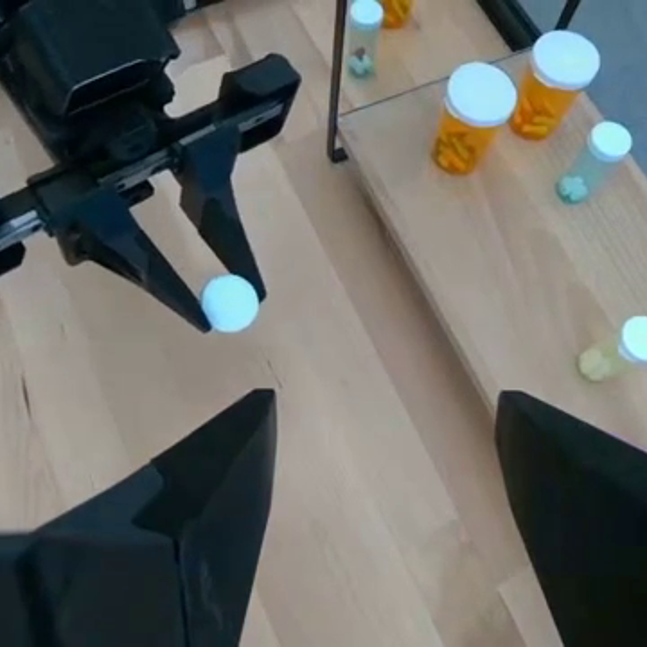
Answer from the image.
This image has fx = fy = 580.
How far forward of the tool tip is the white cap at (227, 302), along the tool axis (millimetres)?
154 mm
Is my end effector aligned on the white cap at (227, 302) inside 40 mm? Reply YES or NO.
NO
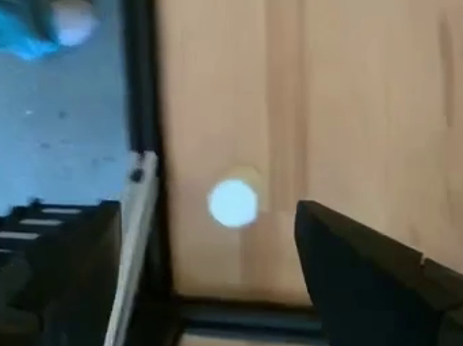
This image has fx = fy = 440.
How far forward of the tool tip is the white cap at (233, 202), along the tool axis (millimetres)?
115 mm
Is my end effector aligned on the white cap at (233, 202) inside 27 mm? Reply YES or NO.
NO
